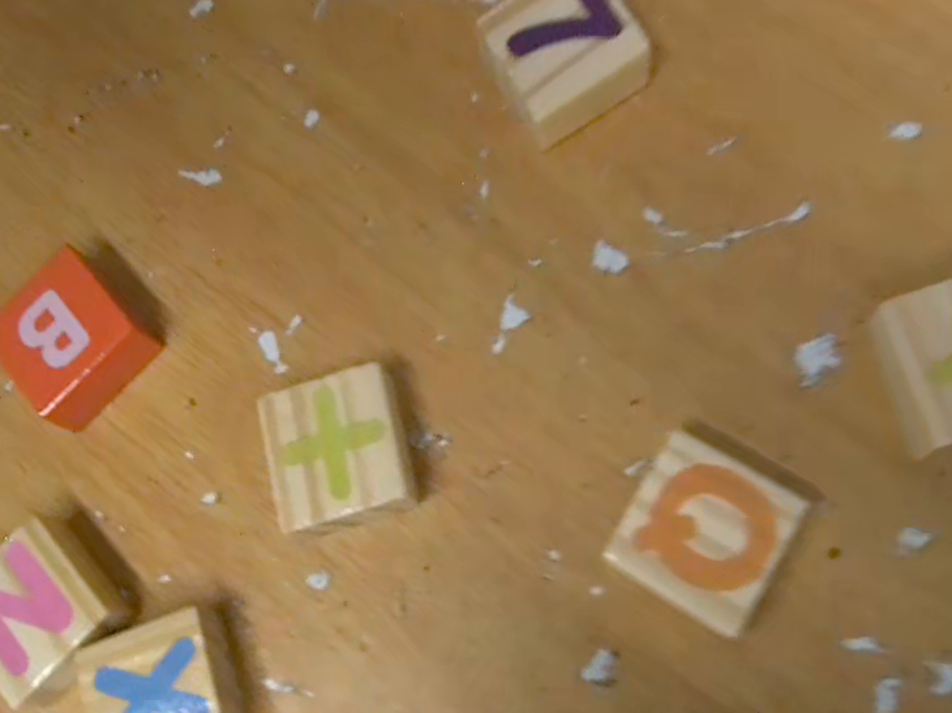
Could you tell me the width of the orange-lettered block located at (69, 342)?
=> Maybe 0.032 meters.
